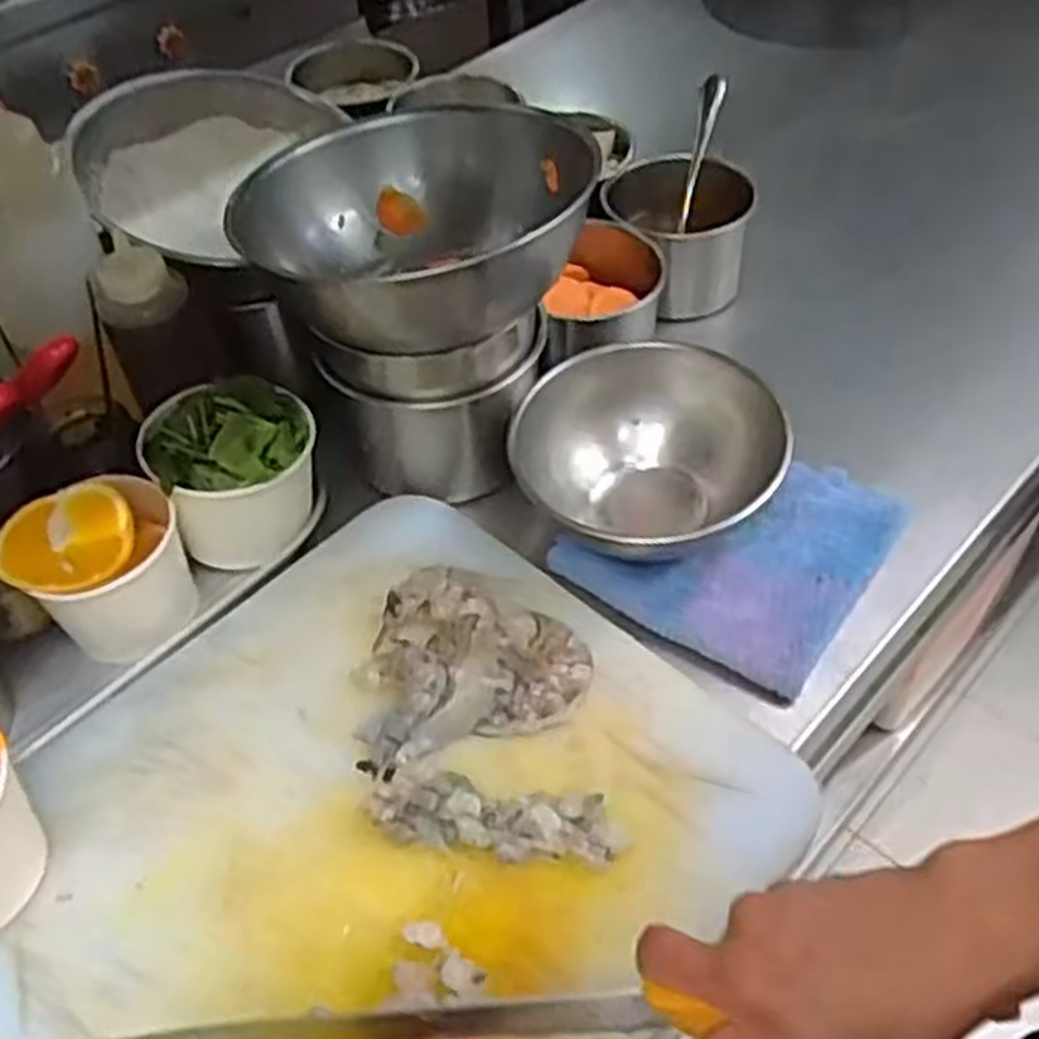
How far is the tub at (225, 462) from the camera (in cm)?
67.5
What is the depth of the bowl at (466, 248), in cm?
65.1
